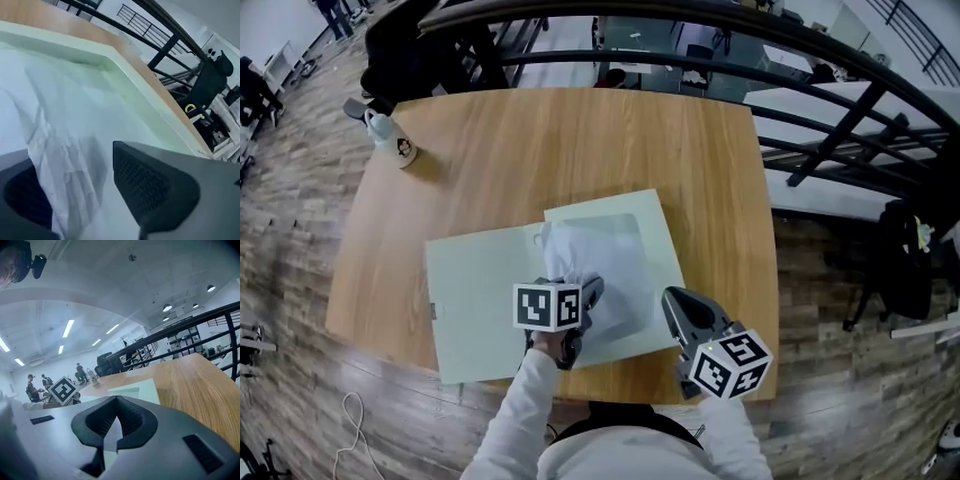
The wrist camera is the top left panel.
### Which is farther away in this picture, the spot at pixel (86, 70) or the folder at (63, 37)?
The spot at pixel (86, 70)

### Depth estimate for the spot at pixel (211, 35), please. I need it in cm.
544.1 cm

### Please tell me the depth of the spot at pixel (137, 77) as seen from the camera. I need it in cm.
23.6 cm

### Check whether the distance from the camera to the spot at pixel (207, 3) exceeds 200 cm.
Yes

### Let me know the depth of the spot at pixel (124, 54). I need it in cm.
49.6 cm

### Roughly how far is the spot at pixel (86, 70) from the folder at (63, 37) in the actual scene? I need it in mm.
58 mm

